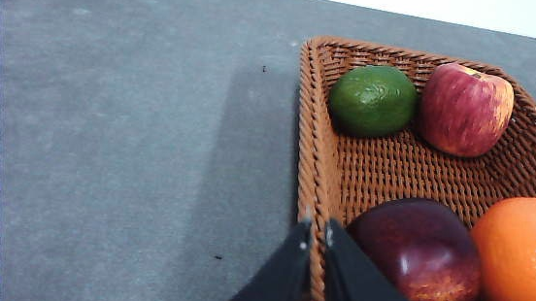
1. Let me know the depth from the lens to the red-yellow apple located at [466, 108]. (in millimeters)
331mm
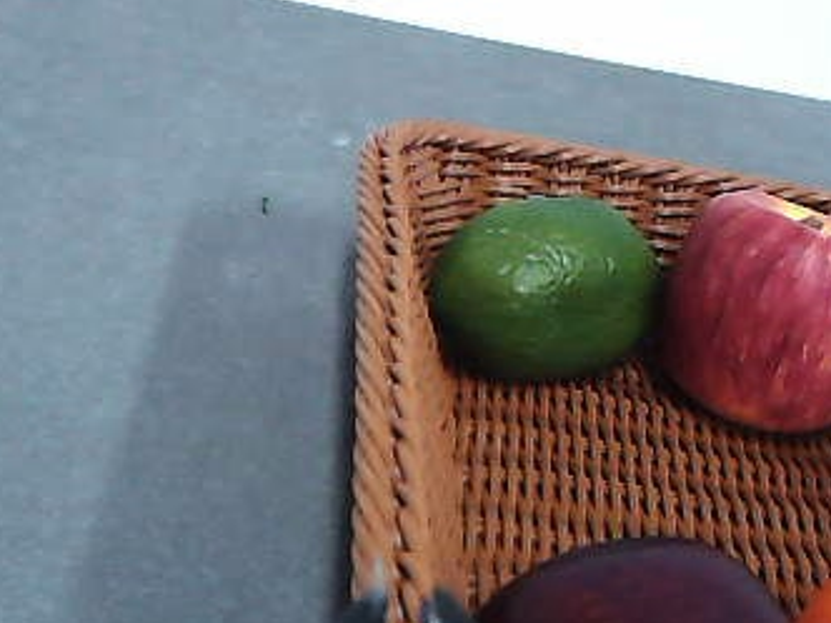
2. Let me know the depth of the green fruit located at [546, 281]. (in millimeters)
335mm
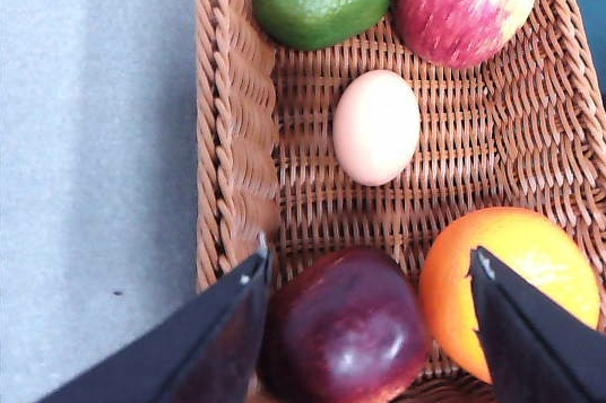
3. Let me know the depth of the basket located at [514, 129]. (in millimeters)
295mm
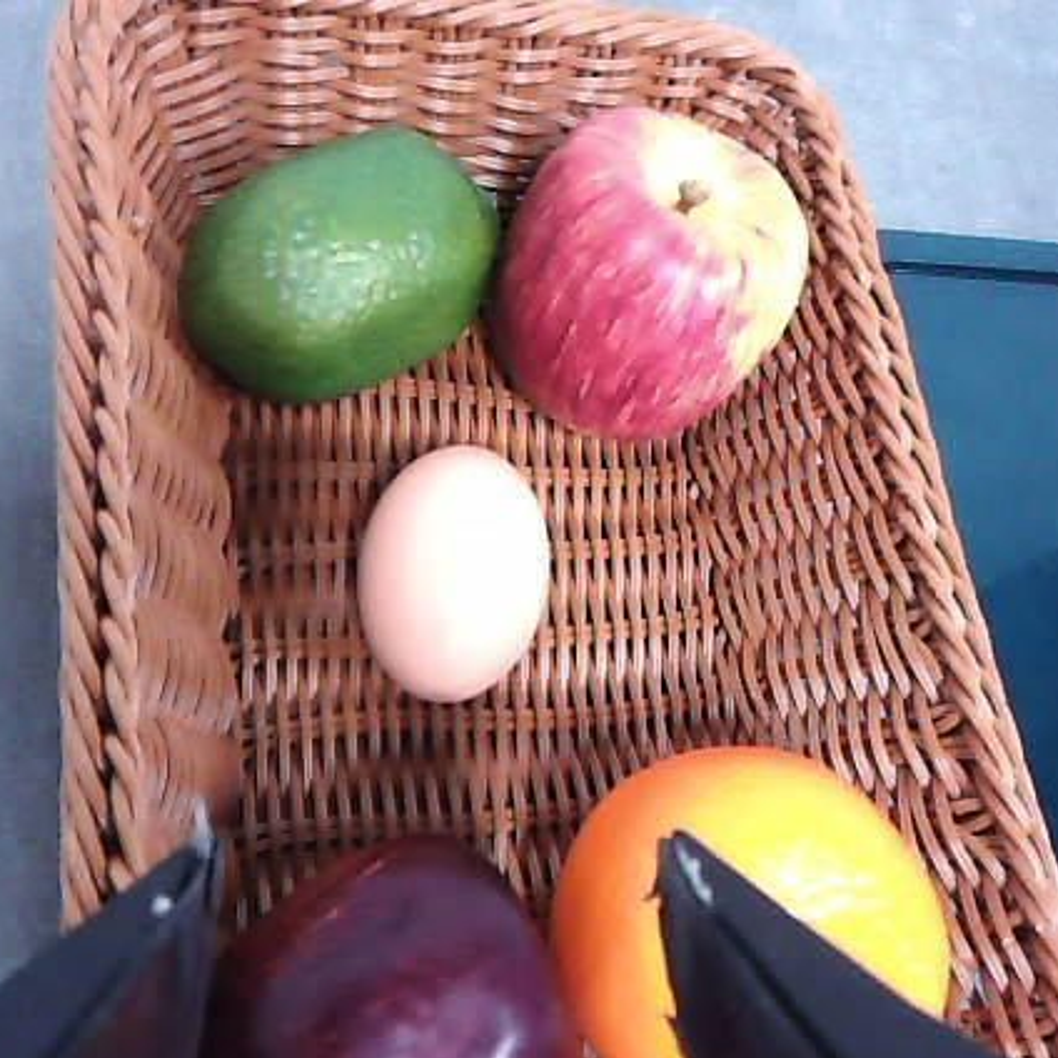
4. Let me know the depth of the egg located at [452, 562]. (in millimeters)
243mm
